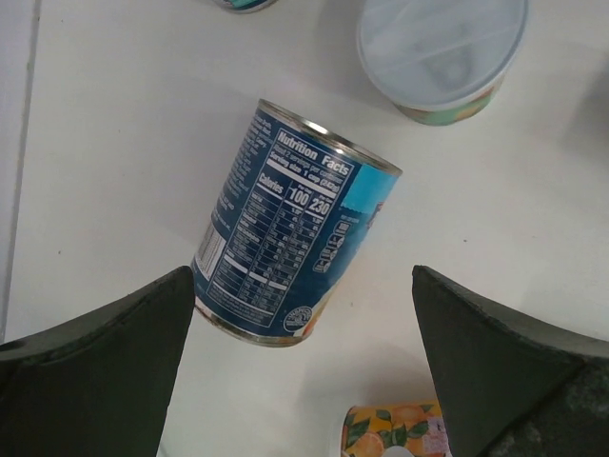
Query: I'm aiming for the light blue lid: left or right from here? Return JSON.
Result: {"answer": "right"}
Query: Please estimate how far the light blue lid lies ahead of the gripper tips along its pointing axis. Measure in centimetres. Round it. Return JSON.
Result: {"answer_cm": 7}
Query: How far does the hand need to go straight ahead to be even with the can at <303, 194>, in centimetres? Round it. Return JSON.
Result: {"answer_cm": 4}
